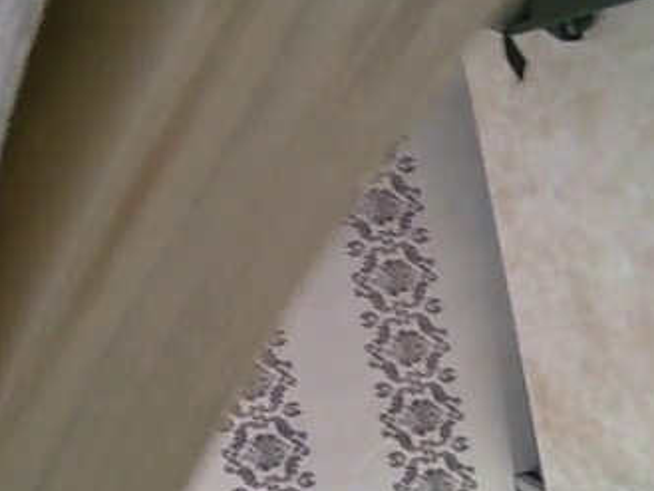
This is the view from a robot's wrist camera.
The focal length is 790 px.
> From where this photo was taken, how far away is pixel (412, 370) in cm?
64.7 cm
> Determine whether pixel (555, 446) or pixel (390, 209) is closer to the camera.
pixel (555, 446)
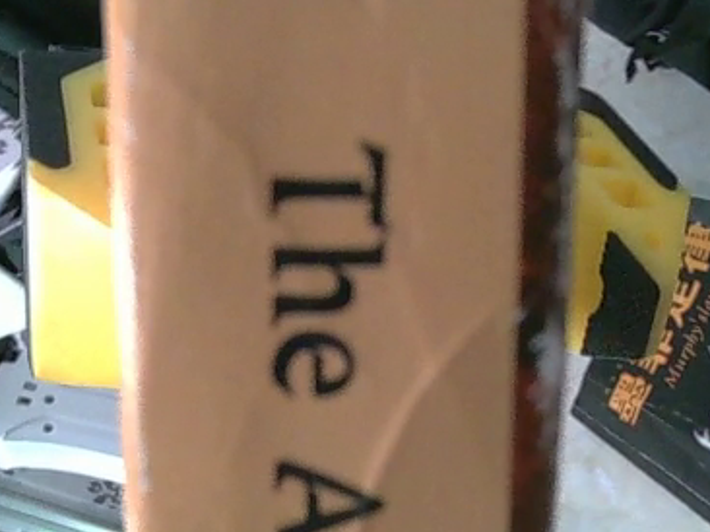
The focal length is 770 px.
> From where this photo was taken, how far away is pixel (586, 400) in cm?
46.7 cm
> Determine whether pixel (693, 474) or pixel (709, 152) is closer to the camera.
pixel (693, 474)
